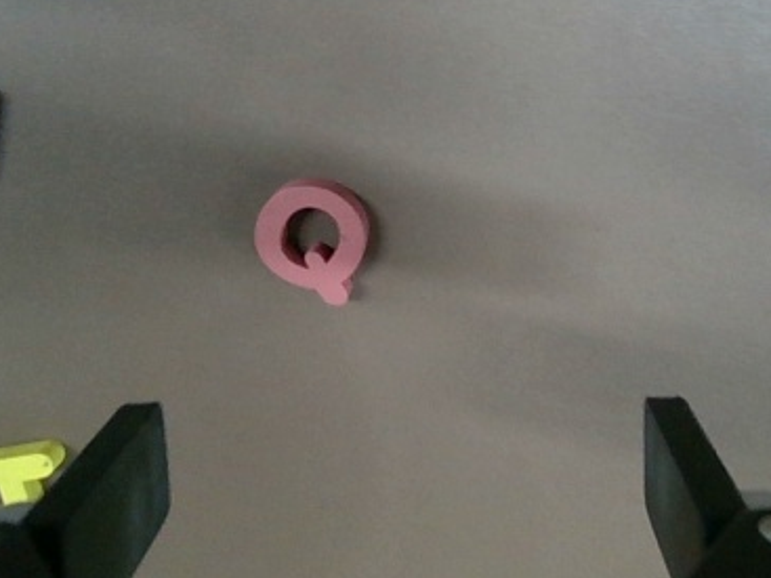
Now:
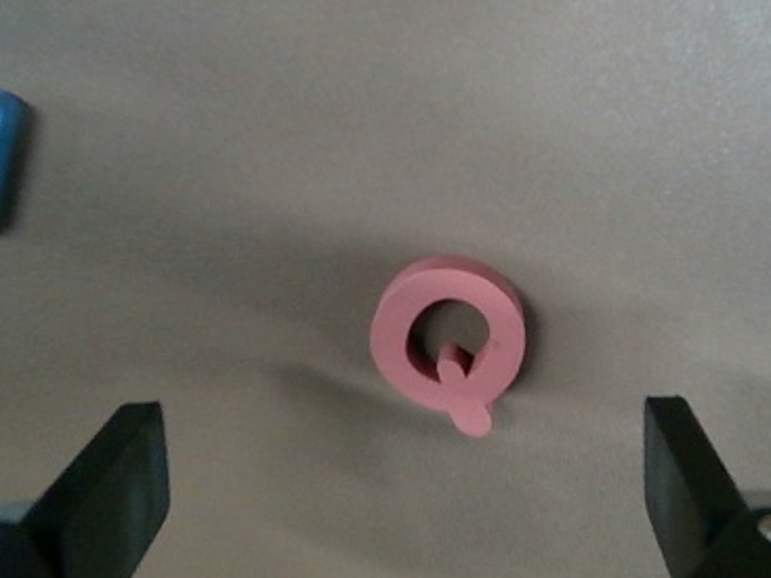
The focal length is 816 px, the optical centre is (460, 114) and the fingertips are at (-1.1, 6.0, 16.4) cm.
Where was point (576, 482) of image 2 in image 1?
[420, 336]
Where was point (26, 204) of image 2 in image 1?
[2, 162]
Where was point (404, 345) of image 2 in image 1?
[279, 242]
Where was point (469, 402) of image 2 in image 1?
[330, 282]
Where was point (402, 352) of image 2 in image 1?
[277, 246]
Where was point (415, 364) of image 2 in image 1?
[288, 255]
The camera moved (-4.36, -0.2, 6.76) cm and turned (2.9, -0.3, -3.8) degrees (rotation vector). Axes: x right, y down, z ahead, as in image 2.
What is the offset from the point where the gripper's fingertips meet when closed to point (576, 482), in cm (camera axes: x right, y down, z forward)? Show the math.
Match in image 1: (420, 336)
Lens distortion: small
With the camera's turn undone = (420, 336) rotated by (-2.9, 0.3, 3.8) degrees = (407, 378)
Disparity in x = 407 - 576 = -169 px
Pixels from centre = 407 - 460 = -53 px
Depth = (focal length * move right - pixels from centre * move ahead) / disparity = (816 * (-4.36) - (-53) * 6.76) / (-169) = (-3557.76 - (-358.28)) / (-169) = -3199.48 / (-169) = 18.9 cm
Right of the camera = (x - centre x) * depth / focal length = (576 - 460) * 18.9 / 816 = 2.7 cm
Down from the camera = (y - centre y) * depth / focal length = (482 - 114) * 18.9 / 816 = 8.5 cm
Offset = (right, down, depth) - fingertips = (2.7, 8.5, 18.9) - (-1.1, 6.0, 16.4) = (3.8, 2.5, 2.5) cm
Between the fingers? no
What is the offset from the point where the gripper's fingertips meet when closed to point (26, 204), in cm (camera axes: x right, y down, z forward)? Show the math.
Match in image 1: (2, 162)
Lens distortion: small
With the camera's turn undone = (2, 162) rotated by (-2.9, 0.3, 3.8) degrees = (3, 173)
Disparity in y = 173 - 204 = -31 px
Pixels from centre = 173 - 114 = 59 px
Depth = (focal length * move down - pixels from centre * move ahead) / disparity = (816 * (-0.2) - 59 * 6.76) / (-31) = (-163.2 - 398.84) / (-31) = -562.04 / (-31) = 18.1 cm
Right of the camera = (x - centre x) * depth / focal length = (26 - 460) * 18.1 / 816 = -9.6 cm
Down from the camera = (y - centre y) * depth / focal length = (204 - 114) * 18.1 / 816 = 2.0 cm
Offset = (right, down, depth) - fingertips = (-9.6, 2.0, 18.1) - (-1.1, 6.0, 16.4) = (-8.5, -4.0, 1.7) cm
Between the fingers? no
